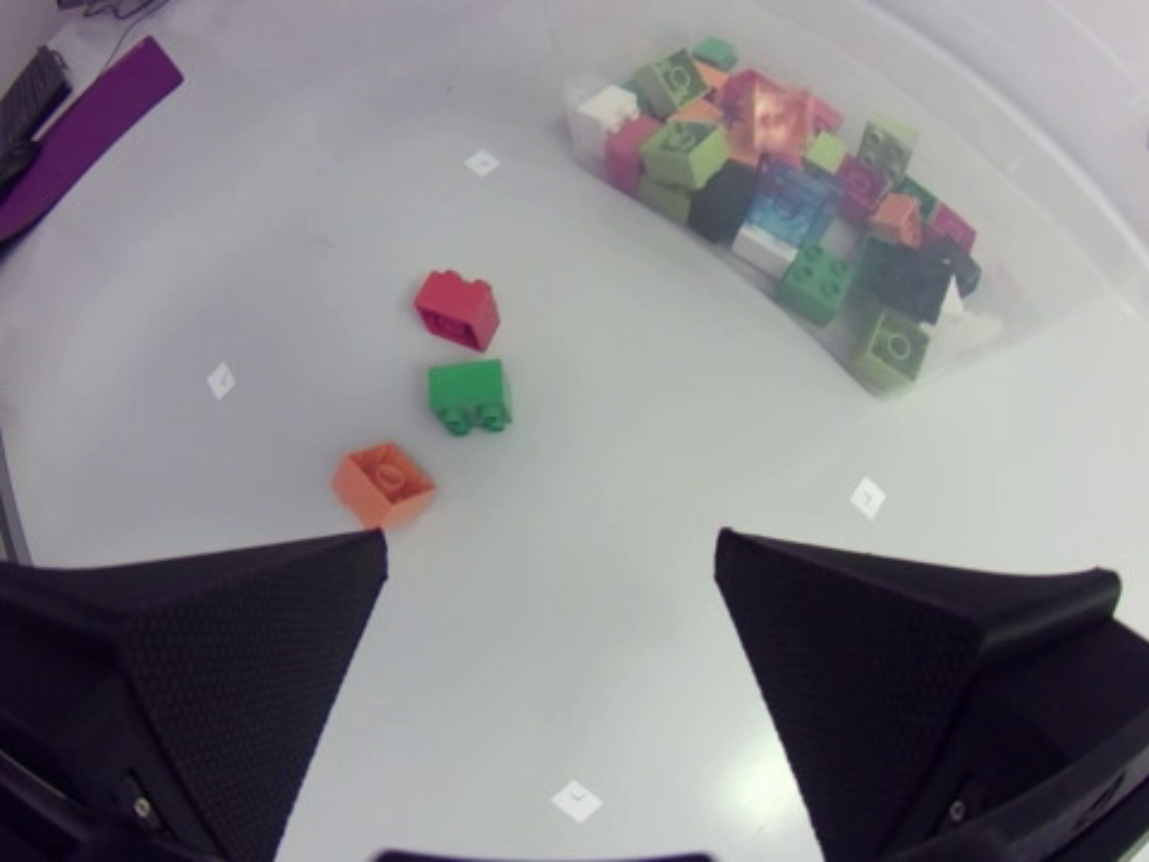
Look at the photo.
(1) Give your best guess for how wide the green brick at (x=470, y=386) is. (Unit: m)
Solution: 0.034
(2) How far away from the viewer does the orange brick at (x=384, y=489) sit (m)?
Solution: 0.218
